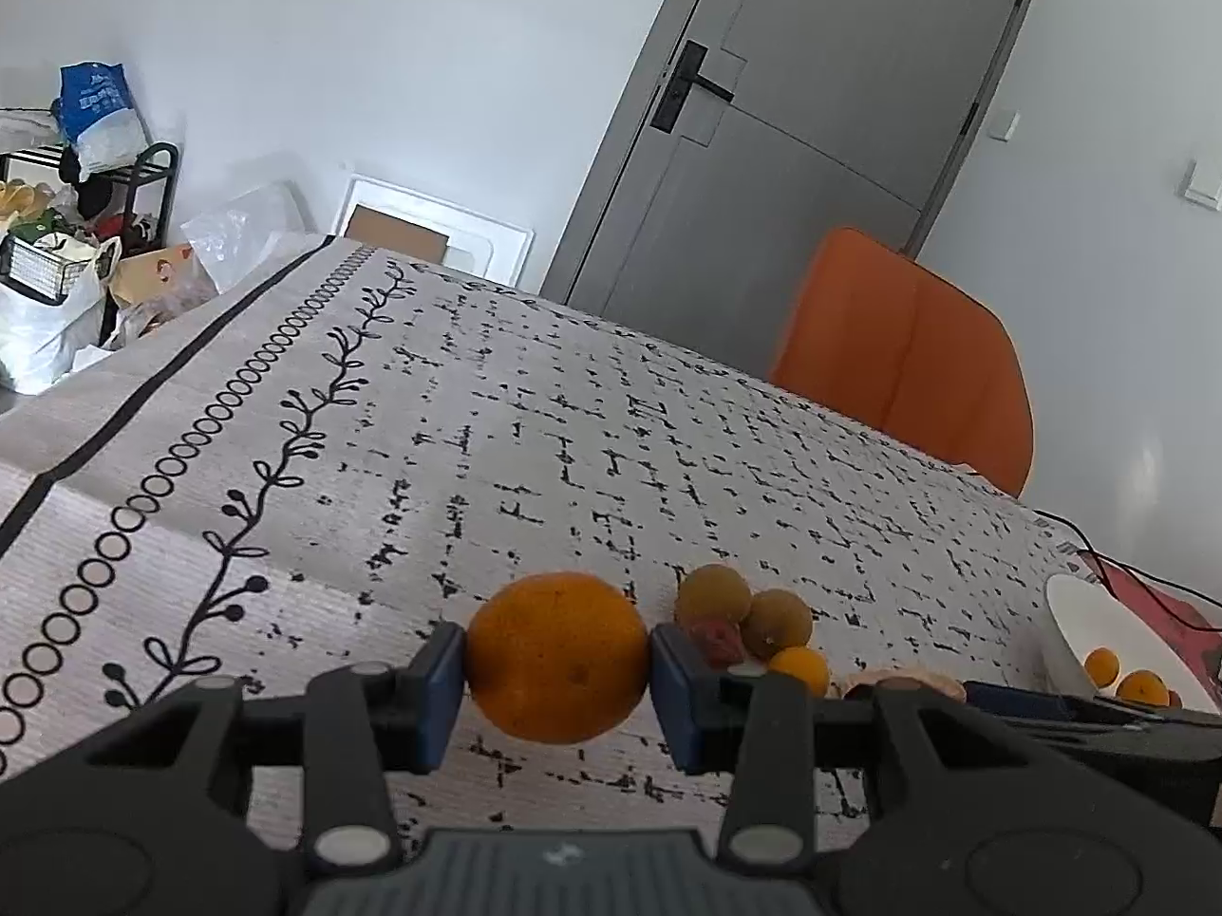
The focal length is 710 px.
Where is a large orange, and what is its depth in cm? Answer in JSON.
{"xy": [559, 644], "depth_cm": 13.0}
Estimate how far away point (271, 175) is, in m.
1.536
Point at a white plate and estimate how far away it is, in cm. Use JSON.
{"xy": [1081, 619], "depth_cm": 35.9}
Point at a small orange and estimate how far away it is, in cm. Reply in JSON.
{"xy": [1102, 662], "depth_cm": 31.9}
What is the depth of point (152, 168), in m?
1.410
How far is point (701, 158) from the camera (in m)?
1.566
